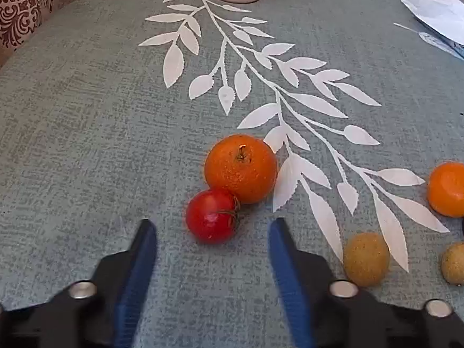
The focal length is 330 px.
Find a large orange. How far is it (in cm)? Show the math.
Location: (241, 163)
Edges: (210, 150), (274, 183)
Size in the image = sqrt((274 - 210)**2 + (183 - 150)**2) = 72 px
True size ~ 3.7 cm
Depth = focal length * true size / size in the image = 330 * 3.7 / 72 = 17.0 cm
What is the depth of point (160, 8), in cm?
31.9
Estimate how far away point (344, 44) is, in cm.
31.0
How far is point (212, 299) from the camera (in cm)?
14.0
